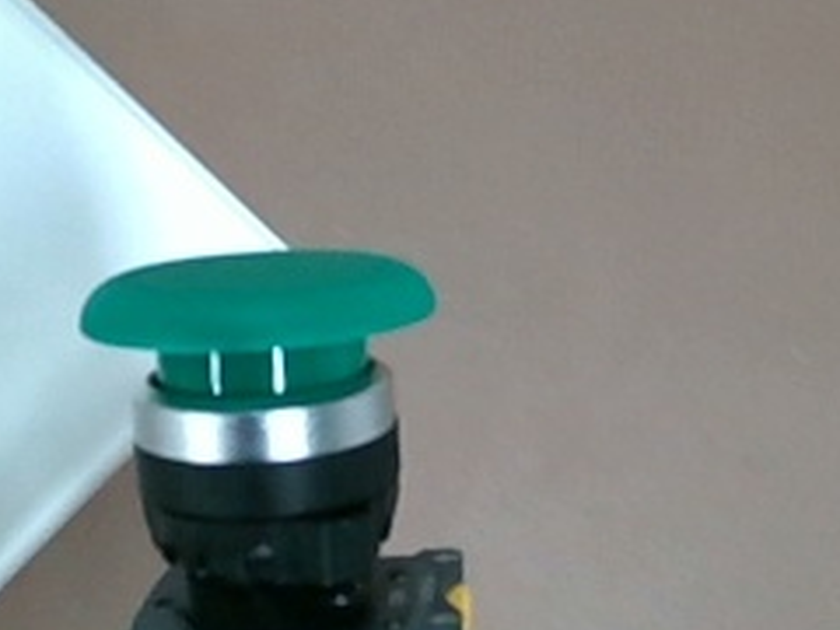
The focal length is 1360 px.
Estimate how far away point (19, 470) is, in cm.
37.5
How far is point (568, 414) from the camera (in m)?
0.463
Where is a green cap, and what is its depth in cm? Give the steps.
Location: (250, 334)
Endpoints: (100, 341), (422, 319)
Apparent size = sqrt((422 - 100)^2 + (341 - 319)^2) = 323 px
Physical size ≈ 3.4 cm
Distance = focal length * physical size / apparent size = 1360 * 3.4 / 323 = 14.3 cm
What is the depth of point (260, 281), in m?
0.147
